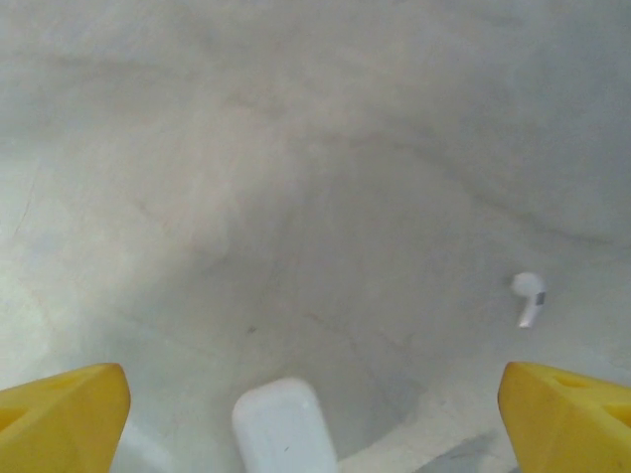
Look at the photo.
In camera coordinates, the single white earbud seen at (530, 298) has a depth of 23.5 centimetres.
From the lens, pixel (87, 131) is about 21.3 centimetres away.
Between pixel (574, 315) and pixel (34, 371), the one lying at greater depth is pixel (574, 315).
The estimated distance from the single white earbud seen at (530, 298) to pixel (250, 20) is 23.8 centimetres.
From pixel (34, 371) to pixel (574, 315) it is 31.2 centimetres.
